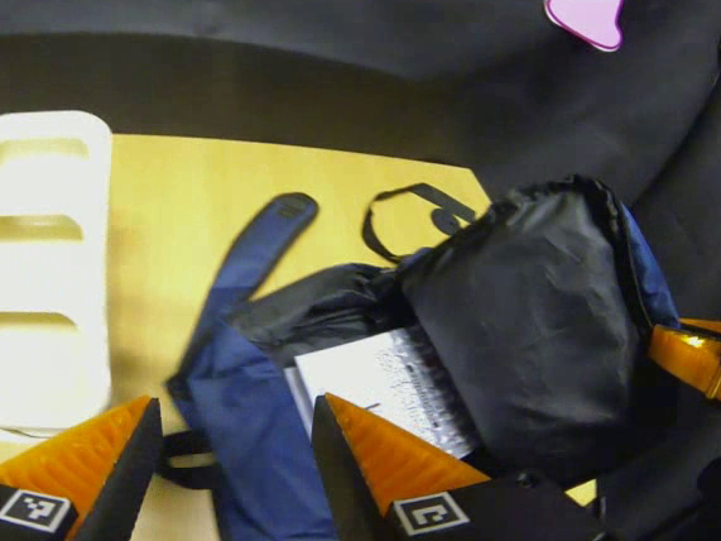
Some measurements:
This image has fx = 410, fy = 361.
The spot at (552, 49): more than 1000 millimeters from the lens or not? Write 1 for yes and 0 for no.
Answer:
0
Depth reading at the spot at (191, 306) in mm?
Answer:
Estimated at 355 millimeters.
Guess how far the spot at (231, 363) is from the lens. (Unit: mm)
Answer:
305 millimeters or so.
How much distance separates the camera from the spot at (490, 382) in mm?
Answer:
Maybe 291 millimeters.
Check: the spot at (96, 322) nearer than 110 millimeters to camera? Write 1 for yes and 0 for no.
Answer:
0
